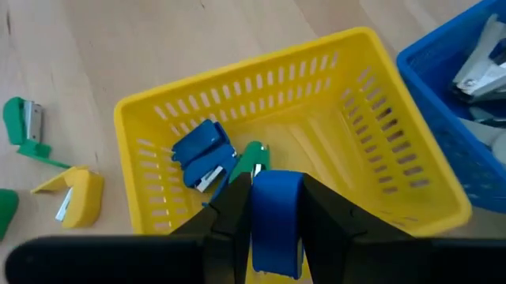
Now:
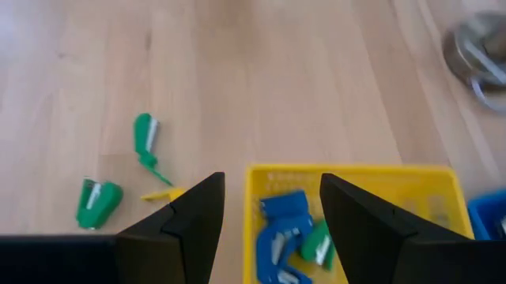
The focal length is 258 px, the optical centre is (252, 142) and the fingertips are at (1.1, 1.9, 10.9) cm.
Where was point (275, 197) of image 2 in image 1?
[185, 139]
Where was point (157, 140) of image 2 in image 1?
[45, 127]
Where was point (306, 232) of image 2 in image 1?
[229, 165]
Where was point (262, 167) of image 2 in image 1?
[133, 99]
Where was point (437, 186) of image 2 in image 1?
[360, 56]
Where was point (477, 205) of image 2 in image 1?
[407, 57]
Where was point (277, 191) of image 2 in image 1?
[187, 131]
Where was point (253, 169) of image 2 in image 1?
[121, 106]
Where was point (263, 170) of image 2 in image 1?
[137, 102]
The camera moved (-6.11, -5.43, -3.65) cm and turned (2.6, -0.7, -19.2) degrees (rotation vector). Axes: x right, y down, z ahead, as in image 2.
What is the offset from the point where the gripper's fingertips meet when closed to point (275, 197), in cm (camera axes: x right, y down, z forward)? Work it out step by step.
Match in image 1: (185, 139)
Lens distortion: small
Corrected for the turn = (185, 139) rotated by (-2.6, 0.7, 19.2) degrees = (191, 129)
Parallax in x = 191 - 275 = -84 px
Pixels from centre = 191 - 252 = -61 px
Depth = (focal length × move right - pixels from centre × move ahead) / parallax = (258 × (-6.11) - (-61) × (-3.65)) / (-84) = (-1576.38 - 222.65) / (-84) = -1799.03 / (-84) = 21.4 cm
Right of the camera = (x - centre x) × depth / focal length = (275 - 252) × 21.4 / 258 = 1.9 cm
Down from the camera = (y - centre y) × depth / focal length = (197 - 142) × 21.4 / 258 = 4.6 cm
From the fingertips = (right, down, depth) - fingertips = (1.9, 4.6, 21.4) - (1.1, 1.9, 10.9) = (0.8, 2.7, 10.5) cm
If I closed now, would that point be between the fingertips? no
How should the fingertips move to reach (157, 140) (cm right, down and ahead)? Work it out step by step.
Match in image 1: (45, 127)
Lens distortion: small
Corrected for the turn = (45, 127) rotated by (-2.6, 0.7, 19.2) degrees = (66, 73)
Parallax in x = 66 - 157 = -91 px
Pixels from centre = 66 - 252 = -186 px
Depth = (focal length × move right - pixels from centre × move ahead) / parallax = (258 × (-6.11) - (-186) × (-3.65)) / (-91) = (-1576.38 - 678.9) / (-91) = -2255.28 / (-91) = 24.8 cm
Right of the camera = (x - centre x) × depth / focal length = (157 - 252) × 24.8 / 258 = -9.1 cm
Down from the camera = (y - centre y) × depth / focal length = (140 - 142) × 24.8 / 258 = -0.2 cm
From the fingertips = (right, down, depth) - fingertips = (-9.1, -0.2, 24.8) - (1.1, 1.9, 10.9) = (-10.2, -2.1, 13.9) cm
If I closed now, would that point be between the fingertips? no
